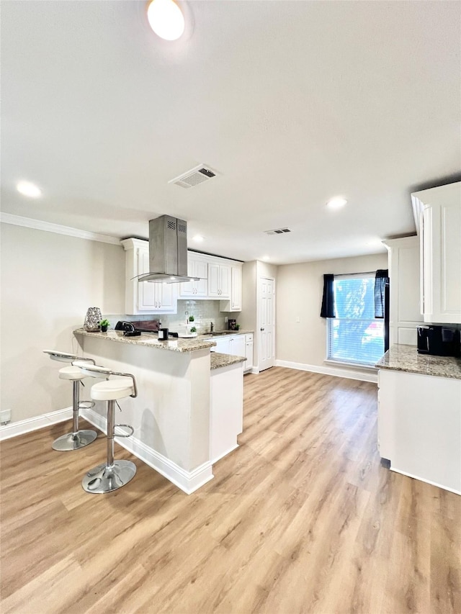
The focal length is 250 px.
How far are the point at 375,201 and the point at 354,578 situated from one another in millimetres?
2903

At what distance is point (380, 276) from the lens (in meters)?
4.77

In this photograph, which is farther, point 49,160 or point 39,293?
point 39,293

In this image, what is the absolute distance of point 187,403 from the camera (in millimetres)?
2084

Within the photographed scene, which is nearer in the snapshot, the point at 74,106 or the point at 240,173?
the point at 74,106

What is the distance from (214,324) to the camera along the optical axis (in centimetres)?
574

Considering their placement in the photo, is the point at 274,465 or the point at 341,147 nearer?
the point at 341,147

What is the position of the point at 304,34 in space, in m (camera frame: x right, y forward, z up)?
(0.28, 0.97, 1.05)

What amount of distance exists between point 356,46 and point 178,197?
1751 millimetres

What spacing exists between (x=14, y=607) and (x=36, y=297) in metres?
2.80

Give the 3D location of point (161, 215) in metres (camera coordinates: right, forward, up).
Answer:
(-0.81, 2.94, 1.07)

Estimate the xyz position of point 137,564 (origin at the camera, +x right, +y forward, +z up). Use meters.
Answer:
(-0.55, 1.48, -1.53)

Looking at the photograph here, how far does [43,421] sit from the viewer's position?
10.4 feet

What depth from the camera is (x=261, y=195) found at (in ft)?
7.82

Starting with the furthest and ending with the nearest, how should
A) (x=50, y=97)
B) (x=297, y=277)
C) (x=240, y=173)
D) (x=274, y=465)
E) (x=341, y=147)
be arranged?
(x=297, y=277) → (x=274, y=465) → (x=240, y=173) → (x=341, y=147) → (x=50, y=97)

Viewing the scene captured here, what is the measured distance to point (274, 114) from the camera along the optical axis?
1.37 m

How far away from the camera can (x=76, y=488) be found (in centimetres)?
212

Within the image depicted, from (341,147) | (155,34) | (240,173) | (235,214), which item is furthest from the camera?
(235,214)

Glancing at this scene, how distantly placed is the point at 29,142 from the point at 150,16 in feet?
4.12

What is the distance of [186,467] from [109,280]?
9.41 feet

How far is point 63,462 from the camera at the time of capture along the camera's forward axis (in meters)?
2.47

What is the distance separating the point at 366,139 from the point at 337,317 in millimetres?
4391

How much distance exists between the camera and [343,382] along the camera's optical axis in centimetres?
504
